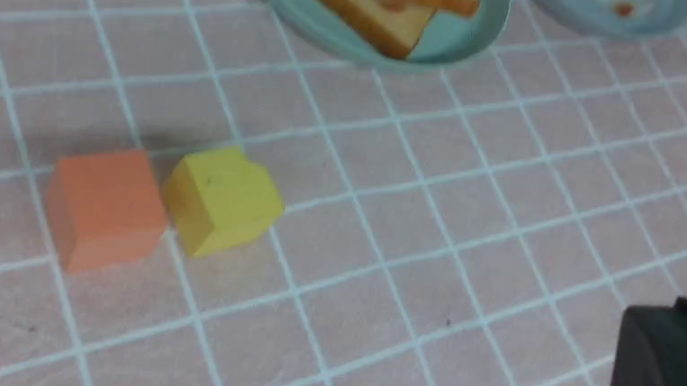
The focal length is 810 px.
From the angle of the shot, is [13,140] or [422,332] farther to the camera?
[422,332]

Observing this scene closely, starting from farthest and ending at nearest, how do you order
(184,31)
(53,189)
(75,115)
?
(184,31) → (75,115) → (53,189)

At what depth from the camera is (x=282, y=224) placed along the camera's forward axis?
38.9 centimetres

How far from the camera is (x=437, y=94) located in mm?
477

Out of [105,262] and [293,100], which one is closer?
[105,262]

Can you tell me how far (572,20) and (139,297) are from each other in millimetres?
358

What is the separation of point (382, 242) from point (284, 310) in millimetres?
68

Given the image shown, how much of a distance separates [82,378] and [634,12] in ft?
1.546

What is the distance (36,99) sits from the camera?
0.363 metres

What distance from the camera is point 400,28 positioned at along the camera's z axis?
1.506 ft

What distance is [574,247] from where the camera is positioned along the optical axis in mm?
470

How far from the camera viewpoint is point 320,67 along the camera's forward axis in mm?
446

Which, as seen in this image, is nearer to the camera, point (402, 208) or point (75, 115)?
point (75, 115)

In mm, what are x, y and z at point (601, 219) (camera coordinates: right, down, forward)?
(156, 16, 491)

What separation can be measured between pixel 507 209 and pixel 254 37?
0.560 ft

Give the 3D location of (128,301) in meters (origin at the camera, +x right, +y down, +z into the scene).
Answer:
(-0.089, 0.045, 0.340)

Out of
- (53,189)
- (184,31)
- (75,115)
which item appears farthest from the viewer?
(184,31)

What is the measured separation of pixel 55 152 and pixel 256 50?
0.123 m

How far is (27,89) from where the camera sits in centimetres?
36.3

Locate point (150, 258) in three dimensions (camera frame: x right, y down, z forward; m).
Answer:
(-0.083, 0.028, 0.353)

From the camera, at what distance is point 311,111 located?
0.429m

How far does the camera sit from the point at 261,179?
354 mm

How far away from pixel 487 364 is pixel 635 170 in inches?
7.67
